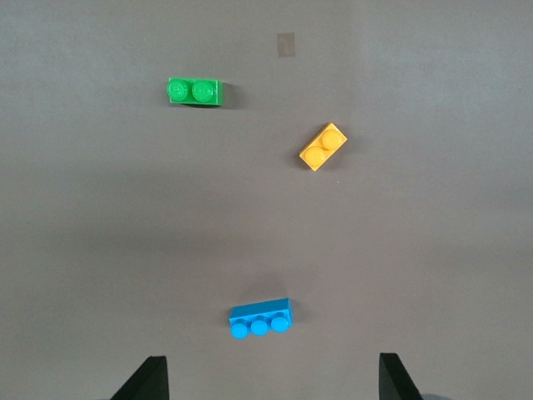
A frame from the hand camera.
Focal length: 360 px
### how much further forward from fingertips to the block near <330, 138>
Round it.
Close to 33 cm.

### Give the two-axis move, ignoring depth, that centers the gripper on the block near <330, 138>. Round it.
Go 5 cm right and 15 cm up.

